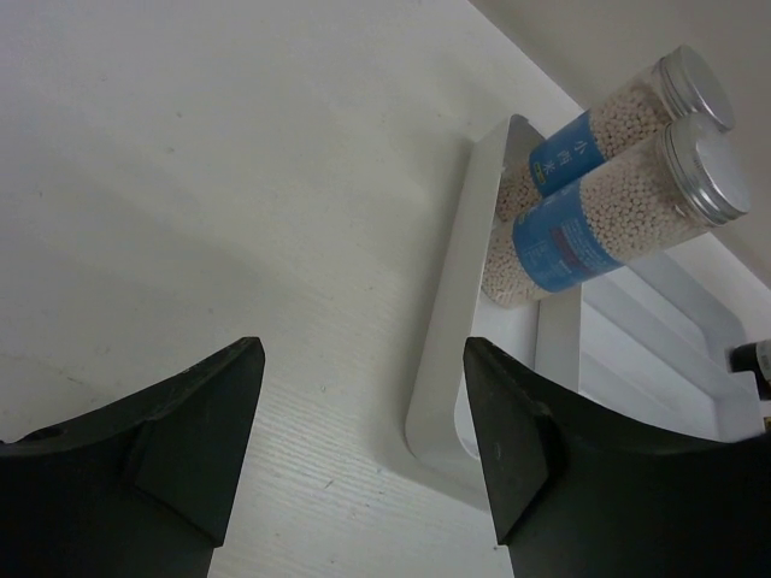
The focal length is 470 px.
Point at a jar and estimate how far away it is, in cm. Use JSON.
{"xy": [676, 187], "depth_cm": 22.5}
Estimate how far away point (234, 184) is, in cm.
25.4
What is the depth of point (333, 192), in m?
0.290
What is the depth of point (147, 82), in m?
0.247
